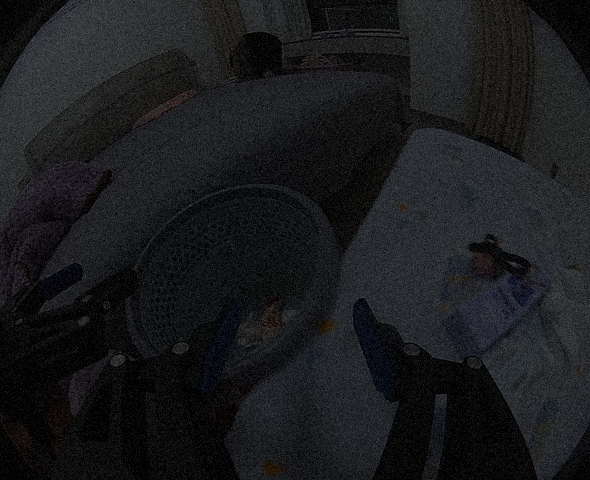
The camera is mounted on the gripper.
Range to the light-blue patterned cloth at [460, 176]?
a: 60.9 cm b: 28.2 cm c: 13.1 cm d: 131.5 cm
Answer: b: 28.2 cm
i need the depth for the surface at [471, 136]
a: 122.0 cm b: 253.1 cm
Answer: a: 122.0 cm
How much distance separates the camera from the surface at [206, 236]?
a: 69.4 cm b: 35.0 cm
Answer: b: 35.0 cm
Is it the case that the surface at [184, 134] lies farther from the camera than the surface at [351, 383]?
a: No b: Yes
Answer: b: Yes
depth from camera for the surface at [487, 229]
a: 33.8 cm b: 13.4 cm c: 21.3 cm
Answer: c: 21.3 cm
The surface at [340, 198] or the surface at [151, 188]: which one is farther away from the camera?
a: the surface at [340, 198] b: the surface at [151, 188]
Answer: a: the surface at [340, 198]
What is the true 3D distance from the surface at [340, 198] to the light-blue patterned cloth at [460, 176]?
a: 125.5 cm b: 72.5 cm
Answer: b: 72.5 cm
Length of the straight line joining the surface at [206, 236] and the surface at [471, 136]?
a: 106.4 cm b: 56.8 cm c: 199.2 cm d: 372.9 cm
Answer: c: 199.2 cm
